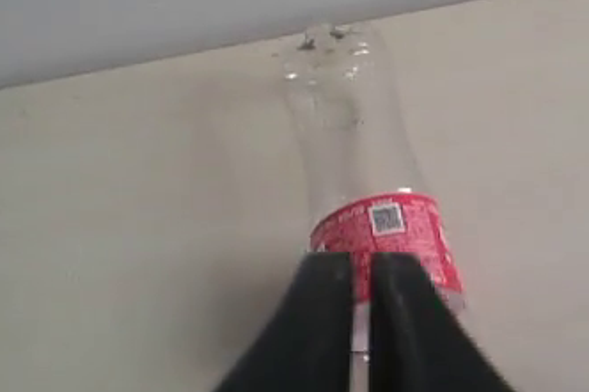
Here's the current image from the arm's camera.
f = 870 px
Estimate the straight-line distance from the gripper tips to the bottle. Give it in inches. 10.5 in
